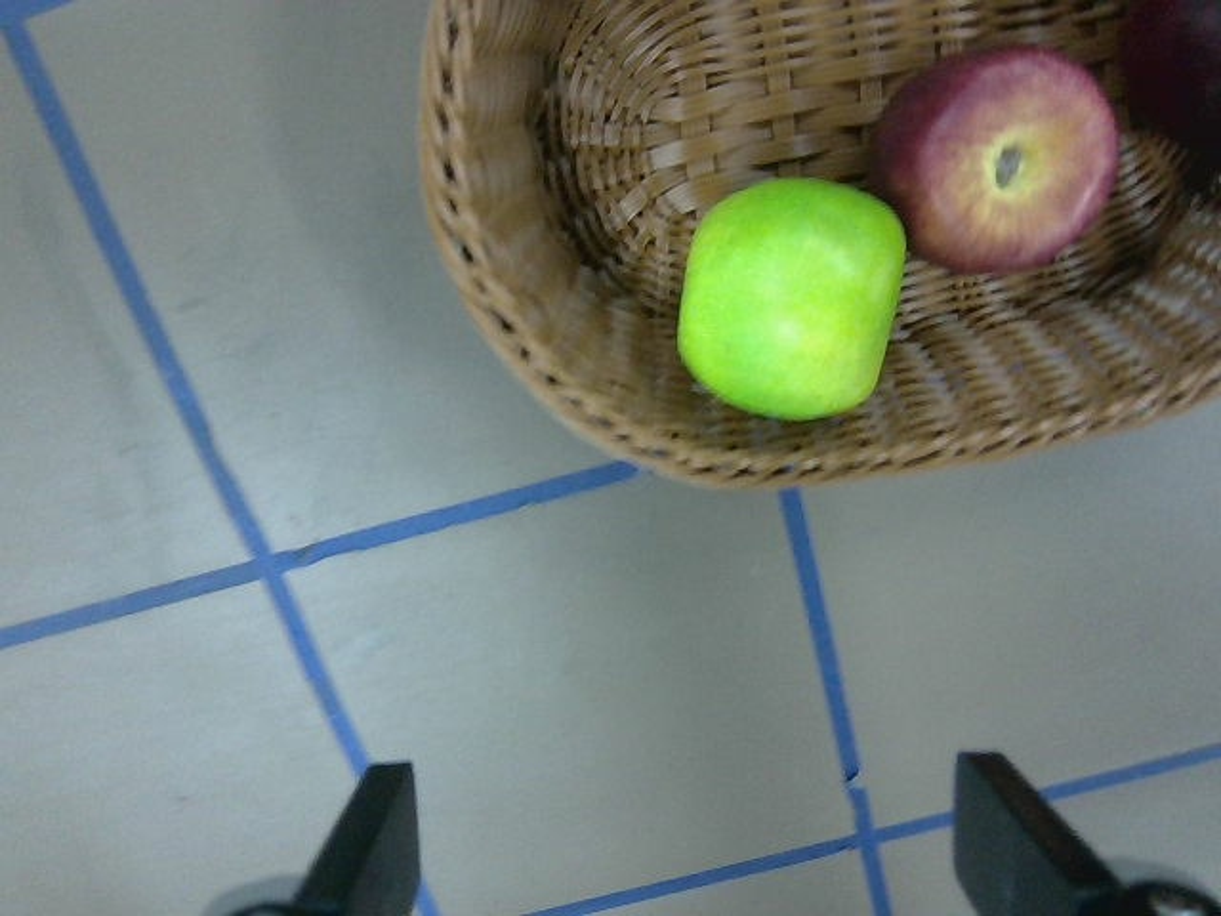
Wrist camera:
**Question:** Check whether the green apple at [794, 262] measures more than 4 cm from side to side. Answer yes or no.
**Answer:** yes

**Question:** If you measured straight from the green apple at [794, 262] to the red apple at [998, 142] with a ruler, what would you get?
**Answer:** approximately 7.1 cm

